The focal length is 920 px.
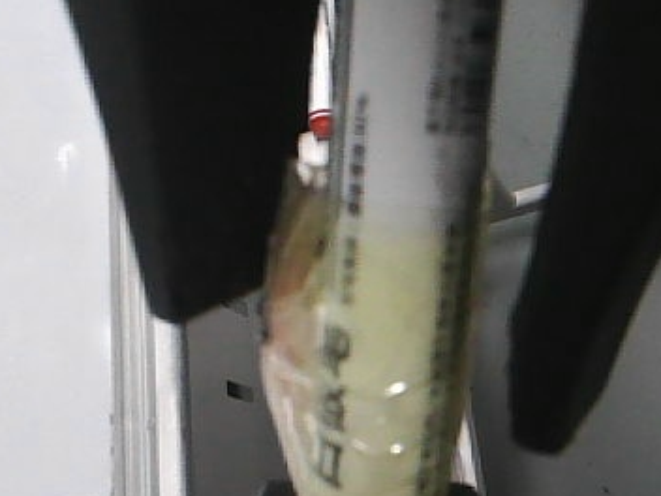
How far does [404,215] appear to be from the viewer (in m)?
0.084

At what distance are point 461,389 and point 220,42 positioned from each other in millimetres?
42

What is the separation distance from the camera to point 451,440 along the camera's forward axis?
0.319ft

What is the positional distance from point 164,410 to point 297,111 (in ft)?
0.556

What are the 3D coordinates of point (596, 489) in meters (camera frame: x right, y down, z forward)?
(0.288, 0.262, 0.985)

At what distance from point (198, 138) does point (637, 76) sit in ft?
0.132

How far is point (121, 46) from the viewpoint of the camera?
8.1 centimetres

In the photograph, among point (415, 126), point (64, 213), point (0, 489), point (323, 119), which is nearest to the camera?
point (415, 126)

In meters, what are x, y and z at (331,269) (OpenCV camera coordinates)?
(0.000, 0.002, 0.087)

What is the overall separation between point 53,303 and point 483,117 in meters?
0.196

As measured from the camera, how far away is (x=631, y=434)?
986mm

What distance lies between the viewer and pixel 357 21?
0.079 metres

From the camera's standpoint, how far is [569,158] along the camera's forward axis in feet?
0.288

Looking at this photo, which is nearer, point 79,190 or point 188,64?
point 188,64

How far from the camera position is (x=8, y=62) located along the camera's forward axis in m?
0.279

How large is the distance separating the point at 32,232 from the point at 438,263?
19.8 centimetres

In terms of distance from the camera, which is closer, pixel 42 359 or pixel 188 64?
pixel 188 64

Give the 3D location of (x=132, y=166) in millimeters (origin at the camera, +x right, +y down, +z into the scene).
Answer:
(-19, -8, 89)

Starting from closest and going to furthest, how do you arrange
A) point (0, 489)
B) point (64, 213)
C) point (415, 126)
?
point (415, 126)
point (0, 489)
point (64, 213)

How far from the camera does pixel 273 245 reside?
99 mm

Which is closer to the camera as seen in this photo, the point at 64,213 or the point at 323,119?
the point at 323,119

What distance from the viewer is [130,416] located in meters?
0.250

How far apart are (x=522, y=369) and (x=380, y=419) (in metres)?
0.018
